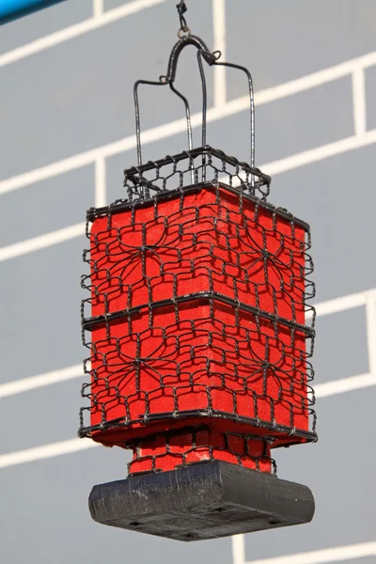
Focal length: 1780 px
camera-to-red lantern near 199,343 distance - 1.33 m
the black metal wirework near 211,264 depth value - 1.35 m
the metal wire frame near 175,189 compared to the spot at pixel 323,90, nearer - The metal wire frame near 175,189
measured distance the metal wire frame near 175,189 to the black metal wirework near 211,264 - 0.07 m
